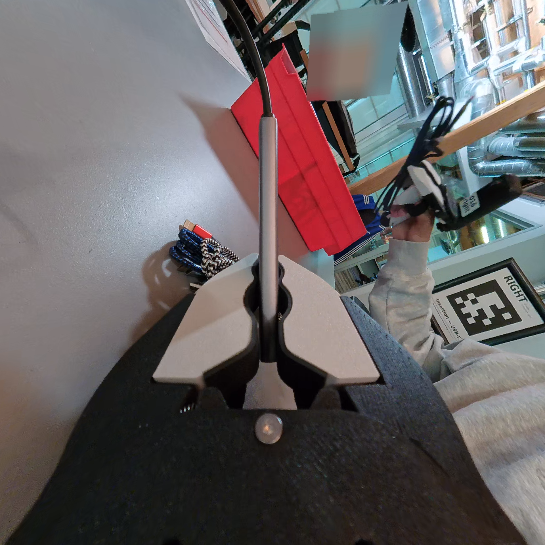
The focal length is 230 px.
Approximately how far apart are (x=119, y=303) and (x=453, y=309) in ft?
3.356

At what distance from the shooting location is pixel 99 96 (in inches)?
5.48

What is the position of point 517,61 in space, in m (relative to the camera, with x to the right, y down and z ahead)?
(2.351, -2.025, 2.191)

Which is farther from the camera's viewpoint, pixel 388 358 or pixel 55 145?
pixel 55 145

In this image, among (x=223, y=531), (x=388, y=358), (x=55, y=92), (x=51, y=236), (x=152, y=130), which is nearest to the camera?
(x=223, y=531)

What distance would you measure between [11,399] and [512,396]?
1.487ft

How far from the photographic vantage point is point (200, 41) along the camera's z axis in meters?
0.347

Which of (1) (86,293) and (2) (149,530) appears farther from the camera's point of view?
(1) (86,293)

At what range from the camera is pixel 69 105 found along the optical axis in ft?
0.393

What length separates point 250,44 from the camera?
93mm

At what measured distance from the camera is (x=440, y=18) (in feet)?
11.558

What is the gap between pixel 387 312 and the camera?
49.3 centimetres

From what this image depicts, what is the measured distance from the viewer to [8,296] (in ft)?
0.246

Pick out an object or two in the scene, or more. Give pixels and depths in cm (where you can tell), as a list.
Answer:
- grey table [88, 147]: 12.0 cm
- red bin [301, 176]: 36.2 cm
- grey sleeve [407, 295]: 49.0 cm
- framed marker card [489, 306]: 77.8 cm
- slim grey bar [267, 188]: 9.7 cm
- black cable [253, 53]

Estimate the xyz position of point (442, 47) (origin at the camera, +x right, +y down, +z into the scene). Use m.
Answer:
(2.724, -3.612, 3.667)

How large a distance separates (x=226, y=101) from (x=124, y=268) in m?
0.343

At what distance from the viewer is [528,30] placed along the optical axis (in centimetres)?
247.6

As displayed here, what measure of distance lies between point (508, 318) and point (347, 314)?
1.019 metres
